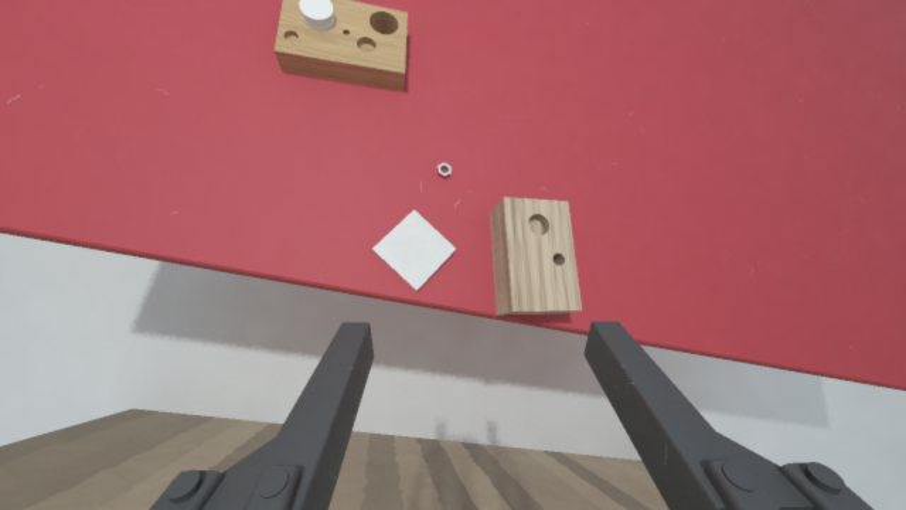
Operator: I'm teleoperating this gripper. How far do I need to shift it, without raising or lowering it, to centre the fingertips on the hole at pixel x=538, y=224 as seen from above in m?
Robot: 0.147
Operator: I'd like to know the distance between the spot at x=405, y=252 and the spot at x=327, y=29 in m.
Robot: 0.233
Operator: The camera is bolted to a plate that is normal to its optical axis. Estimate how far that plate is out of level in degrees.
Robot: 19
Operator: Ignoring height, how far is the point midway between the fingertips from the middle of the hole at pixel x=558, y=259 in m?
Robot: 0.141
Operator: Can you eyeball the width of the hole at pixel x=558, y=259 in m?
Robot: 0.012
